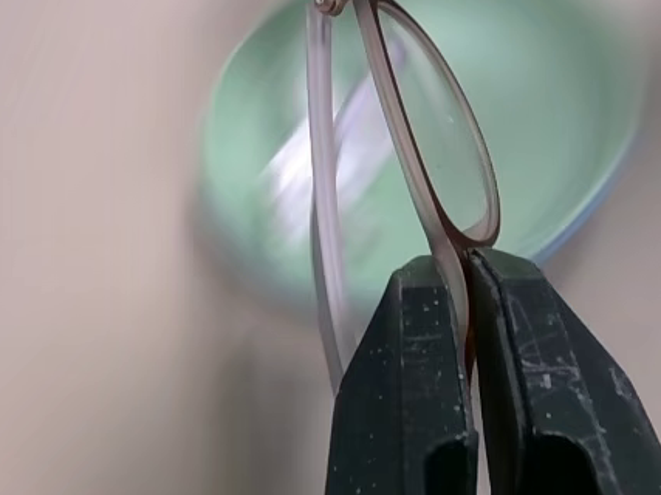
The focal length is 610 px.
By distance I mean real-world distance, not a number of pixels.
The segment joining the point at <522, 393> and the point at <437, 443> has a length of 1 centimetre.
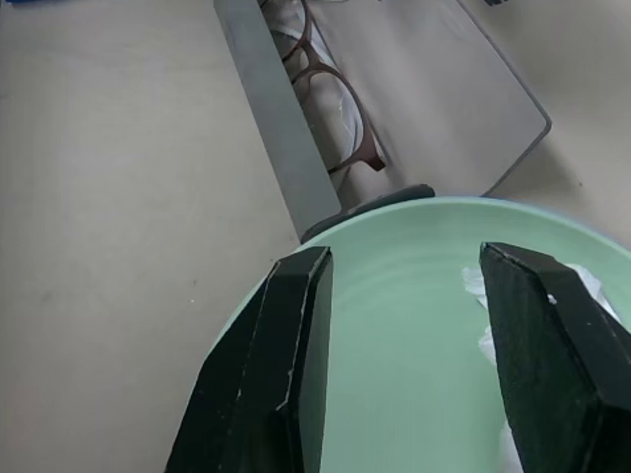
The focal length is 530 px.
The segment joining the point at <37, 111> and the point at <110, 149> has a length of 4 centimetres.
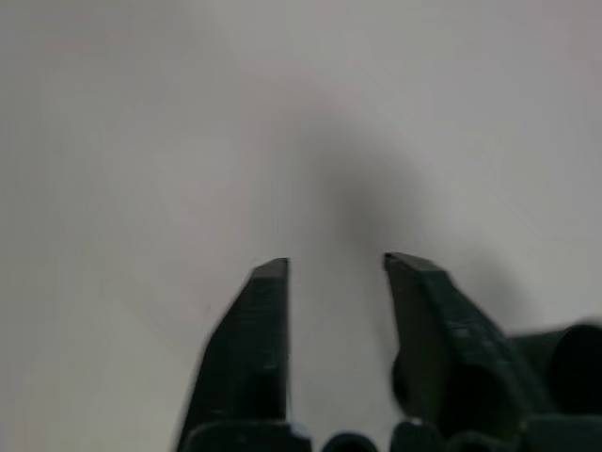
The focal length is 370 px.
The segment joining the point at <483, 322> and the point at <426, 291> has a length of 1 centimetre.
